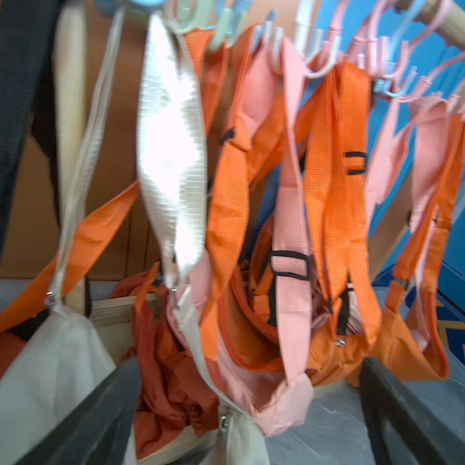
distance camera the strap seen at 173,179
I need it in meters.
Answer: 0.21 m.
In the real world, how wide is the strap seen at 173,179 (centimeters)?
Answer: 5 cm.
